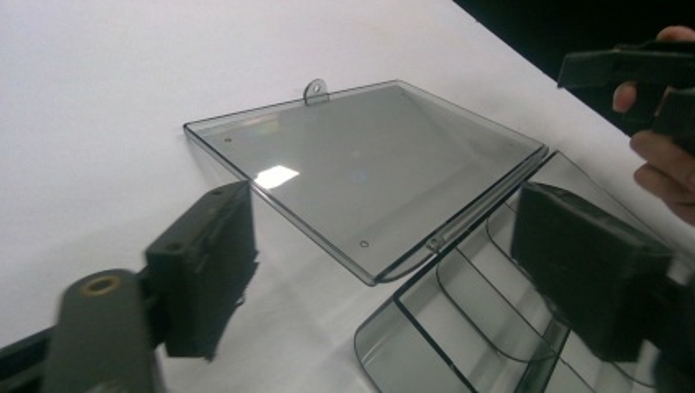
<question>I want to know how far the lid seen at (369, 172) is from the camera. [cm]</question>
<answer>~21.2 centimetres.</answer>
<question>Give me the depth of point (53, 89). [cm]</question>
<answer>~16.3 centimetres.</answer>
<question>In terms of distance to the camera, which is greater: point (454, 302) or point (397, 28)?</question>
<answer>Point (397, 28).</answer>
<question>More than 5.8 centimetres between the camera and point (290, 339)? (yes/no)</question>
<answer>Yes.</answer>
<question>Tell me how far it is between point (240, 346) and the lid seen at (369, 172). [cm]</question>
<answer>~12.1 centimetres.</answer>
